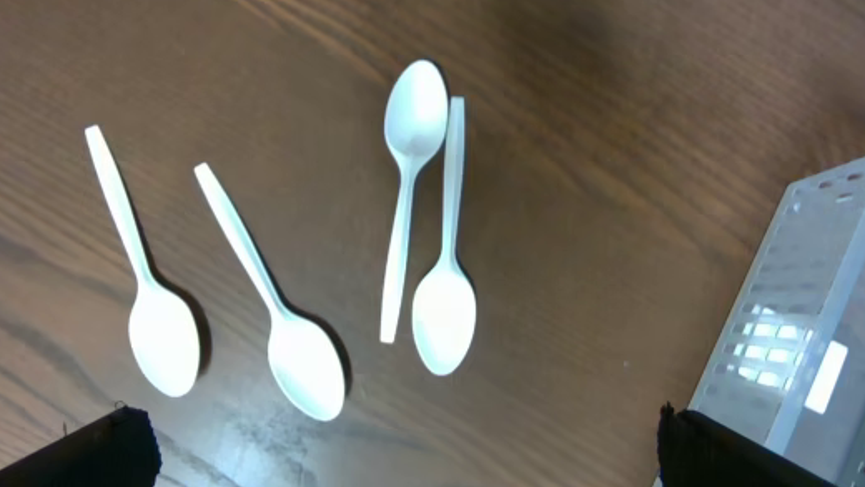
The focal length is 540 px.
Is the slim white plastic spoon @ x=443, y=300 positioned less than 4.4 inches from the arm's fingertips? Answer yes or no.
=> No
how far sideways is the white perforated plastic basket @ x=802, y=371 from the tool tip
Roughly is fine. Don't use digits.
=> Right: seven inches
How far ahead of the fingertips, in the direction they point, is the white perforated plastic basket? Roughly is fine. Don't use digits.
=> Five inches
